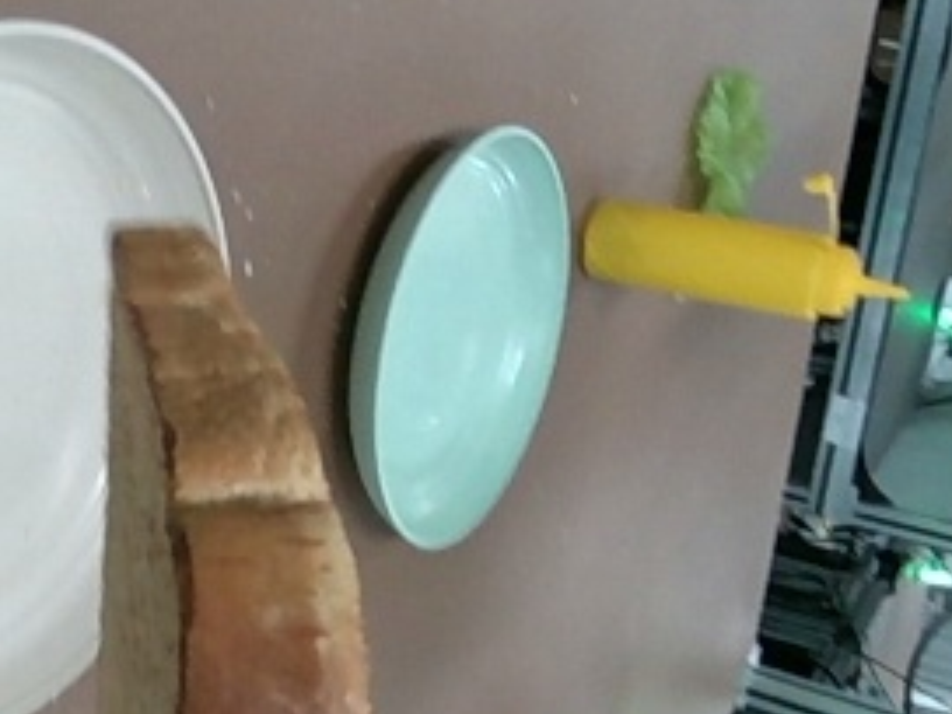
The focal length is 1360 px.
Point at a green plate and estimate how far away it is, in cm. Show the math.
Pixel: (460, 320)
Edge pixels: (407, 536), (510, 126)
Size in pixels = √((510 - 407)² + (536 - 126)²) = 423 px
Physical size ≈ 19.8 cm
Distance from the camera = focal length · physical size / size in pixels = 1360 · 19.8 / 423 = 63.7 cm
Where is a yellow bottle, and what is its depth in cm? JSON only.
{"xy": [764, 267], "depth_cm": 76.9}
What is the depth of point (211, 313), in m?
0.168
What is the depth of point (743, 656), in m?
1.653
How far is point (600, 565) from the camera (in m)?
1.003
